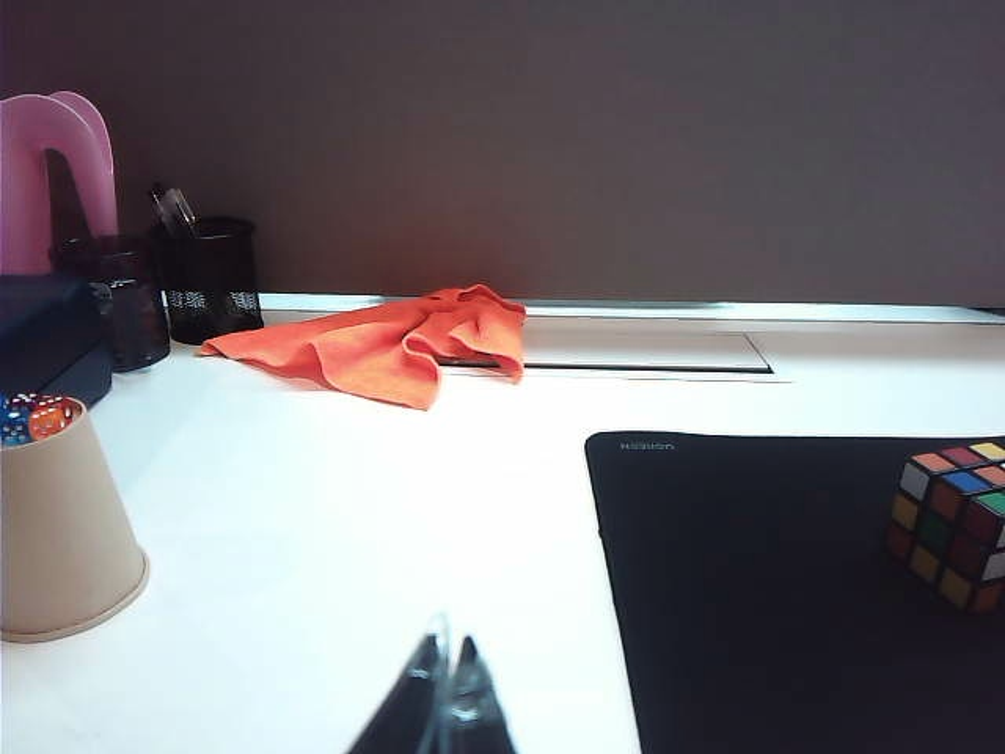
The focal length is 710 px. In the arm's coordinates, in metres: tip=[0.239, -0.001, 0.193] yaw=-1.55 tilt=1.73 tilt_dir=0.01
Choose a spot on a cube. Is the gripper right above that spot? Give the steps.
Cube: at (949, 527)
Spot straight below the gripper: below the image
Gap right in the image ~ 0.215 m
Gap up in the image ~ 0.225 m
Image right, in the arm's axes = (cos(yaw), sin(yaw)) = (cos(-1.55), sin(-1.55)) = (0.021, -1.000)
Image up, in the arm's axes = (-sin(yaw), cos(yaw)) = (1.000, 0.021)
Move = gap right * image right + gap up * image up = 0.215 * (0.021, -1.000) + 0.225 * (1.000, 0.021) = (0.230, -0.210) m
Target = tip + move = (0.239, -0.001) + (0.230, -0.210) = (0.469, -0.211) m
Length of the move = sqrt(0.230**2 + (-0.210)**2) = 0.311 m
Lined up (within 0.02 m)? 0.311 >= 0.02, so no
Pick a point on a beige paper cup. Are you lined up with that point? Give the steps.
Beige paper cup: at (58, 527)
Spot straight below the gripper: below the image
Gap right in the image ~ -0.200 m
Gap up in the image ~ 0.203 m
Image right, in the arm's axes = (cos(yaw), sin(yaw)) = (cos(-1.55), sin(-1.55)) = (0.021, -1.000)
Image up, in the arm's axes = (-sin(yaw), cos(yaw)) = (1.000, 0.021)
Move = gap right * image right + gap up * image up = -0.200 * (0.021, -1.000) + 0.203 * (1.000, 0.021) = (0.199, 0.204) m
Target = tip + move = (0.239, -0.001) + (0.199, 0.204) = (0.438, 0.203) m
Length of the move = sqrt(0.199**2 + 0.204**2) = 0.285 m
Lined up (within 0.02 m)? 0.285 >= 0.02, so no
